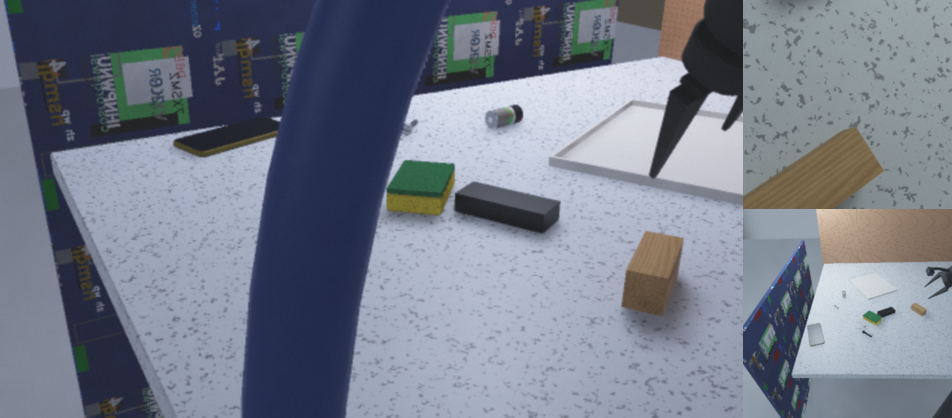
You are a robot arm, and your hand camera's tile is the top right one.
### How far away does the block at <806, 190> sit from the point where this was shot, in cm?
22.4 centimeters.

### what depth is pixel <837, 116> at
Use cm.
27.0 centimeters.

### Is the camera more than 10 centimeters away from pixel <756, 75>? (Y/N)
Y.

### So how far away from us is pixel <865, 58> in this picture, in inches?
11.0 inches.

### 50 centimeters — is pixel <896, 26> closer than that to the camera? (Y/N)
Y.

